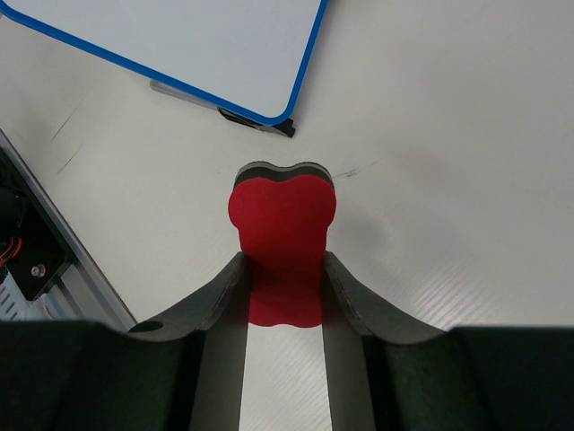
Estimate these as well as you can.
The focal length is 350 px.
**How far into the scene is pixel (531,19), counting from the camera? (in mm)**
From where the picture was taken, pixel (531,19) is about 269 mm away.

**Checking: how far is pixel (239,389) from the red eraser near (282,211)? (in mm)**
Measured in 3D, the distance from pixel (239,389) to the red eraser near (282,211) is 62 mm.

**Depth of the red eraser near (282,211) from the viewer? (in mm)**
Relative to the camera, the red eraser near (282,211) sits at a depth of 129 mm.

**Is it pixel (90,83) or pixel (313,364) that's closer to the camera?**
In the comparison between pixel (90,83) and pixel (313,364), the closer to the camera is pixel (313,364).

**Pixel (239,389) and pixel (469,66): which of them is farther from the lens?**
In this photo, of pixel (239,389) and pixel (469,66), the more distant one is pixel (469,66).

**What's the range from the camera to pixel (407,271)? (in mm)**
From where the picture was taken, pixel (407,271) is about 264 mm away.

**How far is it from pixel (313,364) over to pixel (407,271)? (in mm)**
The segment joining pixel (313,364) and pixel (407,271) has a length of 102 mm.

**Please tell me the depth of pixel (365,188) as seen from the camera. (in mm)**
The distance from the camera to pixel (365,188) is 284 mm.

